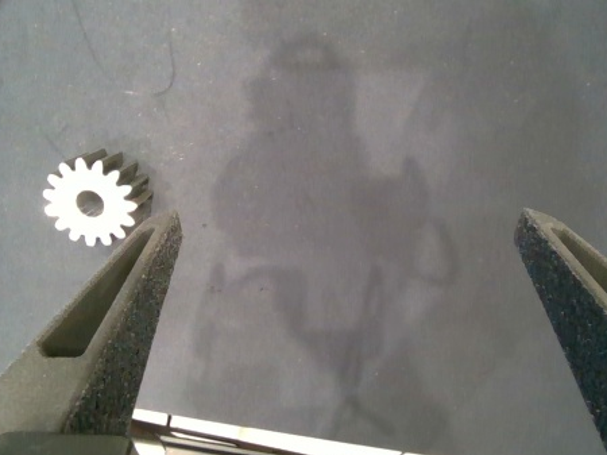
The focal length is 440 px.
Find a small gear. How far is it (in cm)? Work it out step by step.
Pixel: (100, 195)
Opposite edges: (57, 228), (137, 164)
Apparent span = sqrt((137 - 57)**2 + (228 - 164)**2) = 102 px
True span ~ 5.7 cm
Distance from the camera = focal length * true span / apparent span = 440 * 5.7 / 102 = 24.6 cm
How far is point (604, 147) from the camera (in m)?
0.264
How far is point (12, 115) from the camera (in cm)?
25.1
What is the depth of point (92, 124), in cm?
25.3
